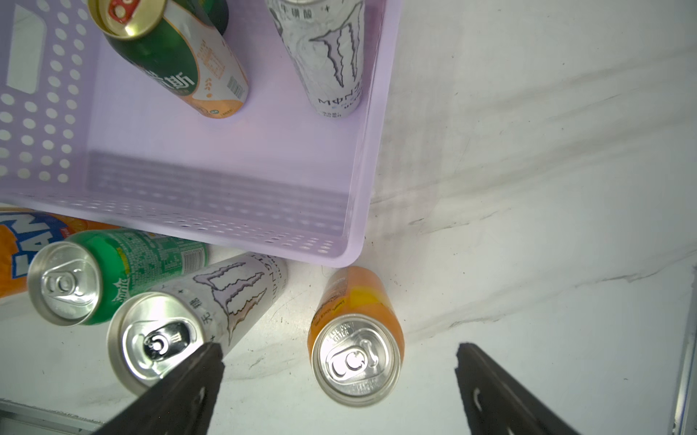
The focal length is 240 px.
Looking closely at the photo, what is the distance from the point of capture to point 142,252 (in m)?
0.192

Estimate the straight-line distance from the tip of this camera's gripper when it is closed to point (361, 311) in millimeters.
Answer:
57

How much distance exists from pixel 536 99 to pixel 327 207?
23.4 centimetres

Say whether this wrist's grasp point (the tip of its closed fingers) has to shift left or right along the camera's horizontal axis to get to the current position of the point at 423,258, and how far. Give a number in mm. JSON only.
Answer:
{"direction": "right", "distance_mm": 87}

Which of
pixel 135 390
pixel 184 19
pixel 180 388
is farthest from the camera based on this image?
pixel 184 19

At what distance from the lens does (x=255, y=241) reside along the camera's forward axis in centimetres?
19.2

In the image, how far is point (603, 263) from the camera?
242 mm

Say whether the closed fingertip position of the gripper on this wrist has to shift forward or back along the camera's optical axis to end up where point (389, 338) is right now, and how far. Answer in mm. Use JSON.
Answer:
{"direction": "forward", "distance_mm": 54}

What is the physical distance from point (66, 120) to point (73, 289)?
0.203m

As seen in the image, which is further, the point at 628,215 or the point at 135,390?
the point at 628,215

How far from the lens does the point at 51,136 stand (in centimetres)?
24.9

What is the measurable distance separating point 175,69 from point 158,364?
0.184 m

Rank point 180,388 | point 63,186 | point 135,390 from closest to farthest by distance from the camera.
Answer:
point 180,388
point 135,390
point 63,186

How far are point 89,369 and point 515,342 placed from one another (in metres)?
0.478

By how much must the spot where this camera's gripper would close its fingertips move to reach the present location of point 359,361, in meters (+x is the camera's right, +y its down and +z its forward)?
(0.011, 0.031, 0.052)

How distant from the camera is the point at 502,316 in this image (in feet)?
0.820

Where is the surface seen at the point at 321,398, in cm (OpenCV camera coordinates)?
(-1.9, 18.3, 26.5)

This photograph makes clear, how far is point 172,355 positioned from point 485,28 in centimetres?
36.0

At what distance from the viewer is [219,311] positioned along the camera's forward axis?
14.0 centimetres

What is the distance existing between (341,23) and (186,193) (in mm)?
233

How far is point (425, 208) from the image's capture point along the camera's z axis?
254 millimetres

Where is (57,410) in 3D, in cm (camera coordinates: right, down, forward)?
(-33.5, 21.5, 28.9)

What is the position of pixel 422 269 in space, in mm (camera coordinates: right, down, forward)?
(87, 51, 255)

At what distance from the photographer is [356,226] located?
0.179 m

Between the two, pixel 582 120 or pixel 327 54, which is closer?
pixel 327 54

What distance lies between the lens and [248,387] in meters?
0.270
